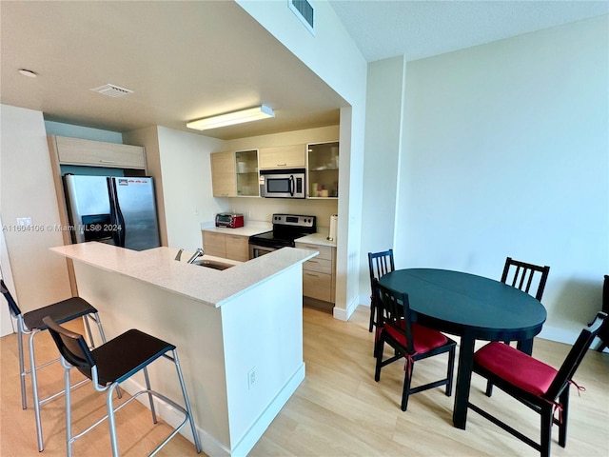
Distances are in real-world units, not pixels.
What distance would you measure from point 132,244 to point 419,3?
13.0ft

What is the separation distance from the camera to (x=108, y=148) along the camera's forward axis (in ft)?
10.2

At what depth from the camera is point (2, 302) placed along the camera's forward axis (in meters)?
2.65

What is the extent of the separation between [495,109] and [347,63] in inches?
62.7

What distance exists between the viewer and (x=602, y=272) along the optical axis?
2.24 m

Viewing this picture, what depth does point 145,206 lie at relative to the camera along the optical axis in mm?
3320

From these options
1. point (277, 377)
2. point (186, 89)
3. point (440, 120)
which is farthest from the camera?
point (440, 120)

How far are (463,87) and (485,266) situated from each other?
77.0 inches

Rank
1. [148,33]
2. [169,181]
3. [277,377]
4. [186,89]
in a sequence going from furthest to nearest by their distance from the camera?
[169,181] → [186,89] → [277,377] → [148,33]

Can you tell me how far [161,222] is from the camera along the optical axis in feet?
11.5

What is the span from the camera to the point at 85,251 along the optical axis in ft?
6.24

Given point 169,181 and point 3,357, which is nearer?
point 3,357

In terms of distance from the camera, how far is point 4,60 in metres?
1.58

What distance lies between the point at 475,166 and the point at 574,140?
0.76 m

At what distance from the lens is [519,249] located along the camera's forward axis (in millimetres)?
2514

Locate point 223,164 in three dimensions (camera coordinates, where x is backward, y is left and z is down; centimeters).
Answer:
(-400, 136, -107)

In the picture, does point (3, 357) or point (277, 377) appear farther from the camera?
point (3, 357)

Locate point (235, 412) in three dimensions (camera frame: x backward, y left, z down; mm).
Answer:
(-1371, 394, 1051)

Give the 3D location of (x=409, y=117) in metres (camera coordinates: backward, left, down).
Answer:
(-2.85, -1.25, -1.32)

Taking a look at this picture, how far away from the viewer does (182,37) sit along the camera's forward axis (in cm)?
138

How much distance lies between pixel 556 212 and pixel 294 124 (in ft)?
9.94

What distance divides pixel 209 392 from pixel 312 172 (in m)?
2.63
